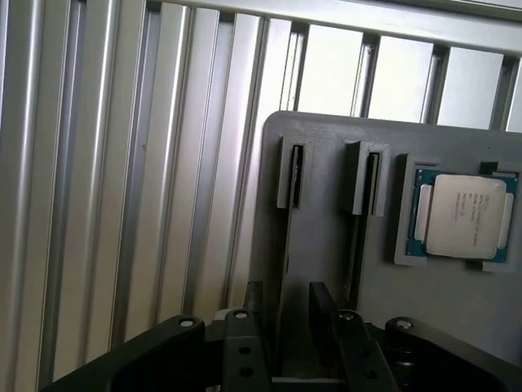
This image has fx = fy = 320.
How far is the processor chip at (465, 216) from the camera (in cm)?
16.4
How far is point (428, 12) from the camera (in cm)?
17.7
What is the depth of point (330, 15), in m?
0.175
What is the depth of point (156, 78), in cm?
17.8
